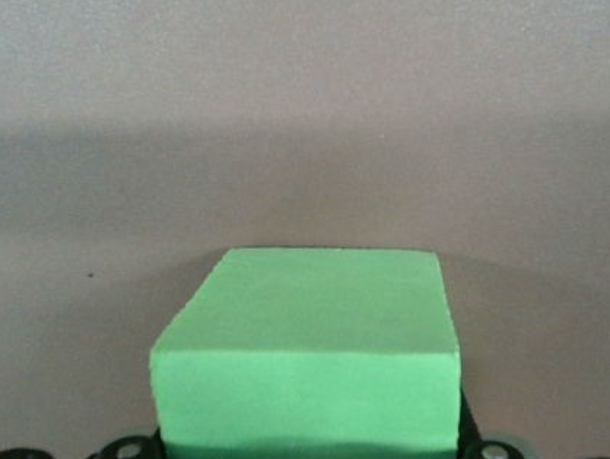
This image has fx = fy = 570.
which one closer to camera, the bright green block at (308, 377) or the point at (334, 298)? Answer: The bright green block at (308, 377).
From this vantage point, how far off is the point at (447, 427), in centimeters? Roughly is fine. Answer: 11 centimeters.
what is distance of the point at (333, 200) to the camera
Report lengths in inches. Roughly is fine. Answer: 6 inches.
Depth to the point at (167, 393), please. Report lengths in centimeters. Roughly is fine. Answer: 11 centimeters.
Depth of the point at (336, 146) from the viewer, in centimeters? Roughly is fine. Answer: 15 centimeters.
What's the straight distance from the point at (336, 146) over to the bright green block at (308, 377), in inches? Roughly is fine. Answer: 3 inches.
